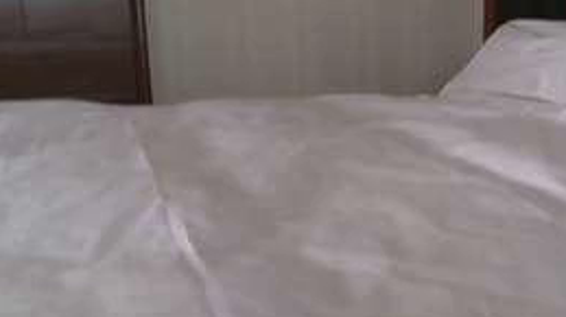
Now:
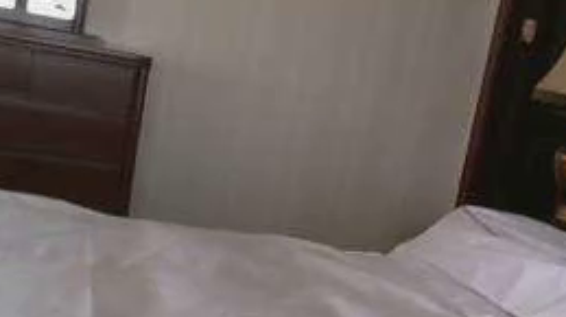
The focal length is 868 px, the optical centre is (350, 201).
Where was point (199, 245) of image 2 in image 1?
[242, 106]
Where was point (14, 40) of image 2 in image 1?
out of view
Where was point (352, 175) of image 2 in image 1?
[373, 58]
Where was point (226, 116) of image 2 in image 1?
[231, 24]
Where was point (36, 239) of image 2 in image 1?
[69, 126]
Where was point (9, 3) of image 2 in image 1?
out of view
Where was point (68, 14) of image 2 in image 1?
out of view
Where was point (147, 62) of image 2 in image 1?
out of view
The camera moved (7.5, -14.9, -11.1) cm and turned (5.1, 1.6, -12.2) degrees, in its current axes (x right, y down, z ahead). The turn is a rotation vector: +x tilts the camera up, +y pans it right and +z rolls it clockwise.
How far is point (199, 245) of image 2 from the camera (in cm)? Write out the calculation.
Match in image 1: (242, 106)
Lens distortion: small
With the camera's turn undone = (242, 106) rotated by (-5.1, -1.6, 12.2) degrees = (233, 160)
Shift in y = 160 - 245 = -85 px
Pixels from centre = 160 - 201 = -41 px
Depth = (focal length * move down - pixels from centre * move ahead) / shift = (868 * (-14.9) - (-41) * (-11.1)) / (-85) = (-12933.2 - 455.1) / (-85) = -13388.3 / (-85) = 157.5 cm
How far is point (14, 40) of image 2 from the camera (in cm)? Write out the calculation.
Match in image 1: out of view, so can't triangulate
Estimated depth: about 293.3 cm
